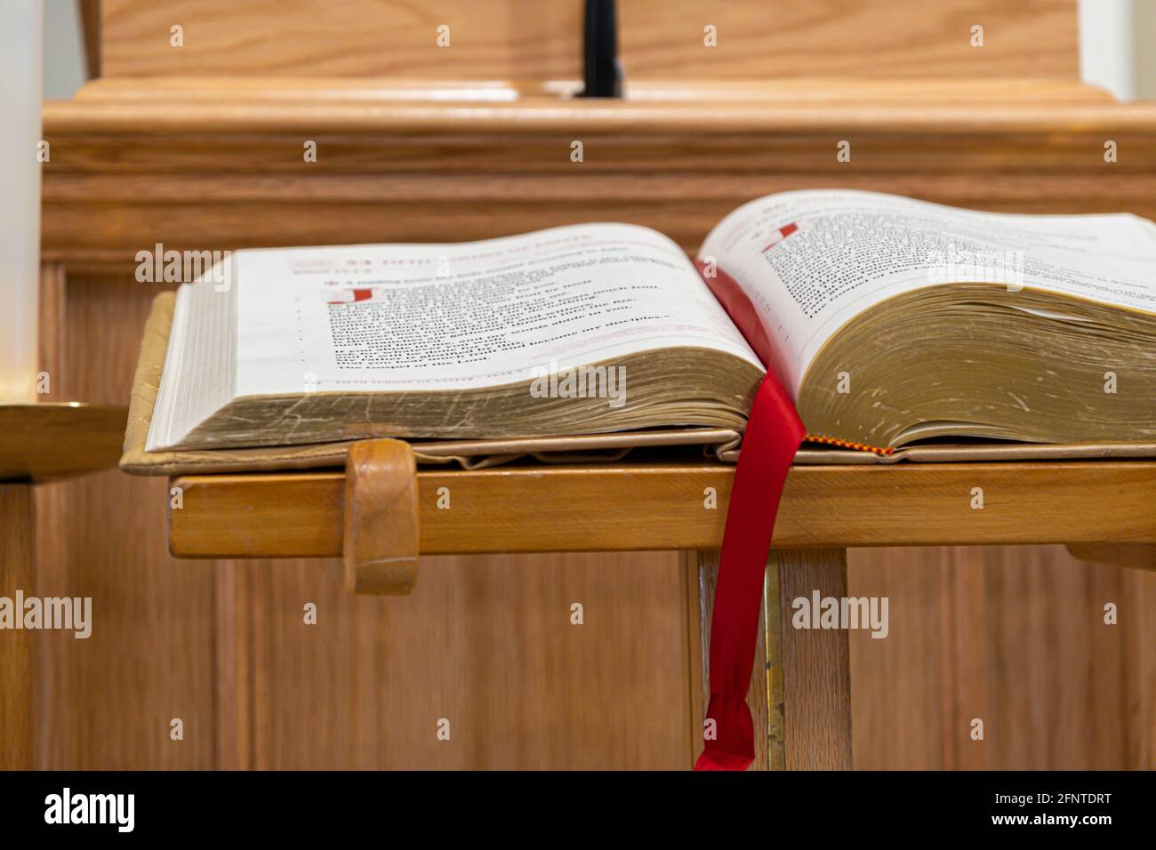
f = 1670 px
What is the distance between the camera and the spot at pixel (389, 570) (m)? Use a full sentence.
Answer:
The depth of the spot at pixel (389, 570) is 0.645 m.
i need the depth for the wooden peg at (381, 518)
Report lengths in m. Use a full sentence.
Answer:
The z-distance from the camera to the wooden peg at (381, 518) is 0.643 m.
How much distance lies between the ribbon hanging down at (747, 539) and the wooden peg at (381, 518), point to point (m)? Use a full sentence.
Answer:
A string stretched from the ribbon hanging down at (747, 539) to the wooden peg at (381, 518) would measure 0.147 m.
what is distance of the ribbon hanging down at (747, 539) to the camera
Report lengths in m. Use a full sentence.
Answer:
The ribbon hanging down at (747, 539) is at a depth of 0.670 m.
